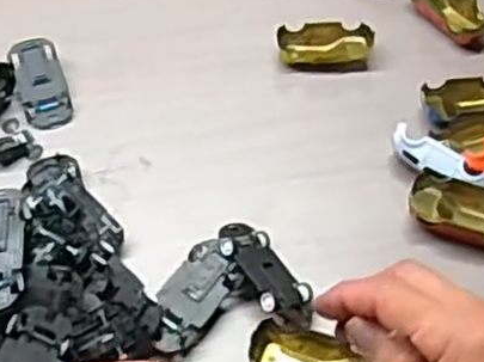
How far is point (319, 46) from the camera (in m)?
0.550
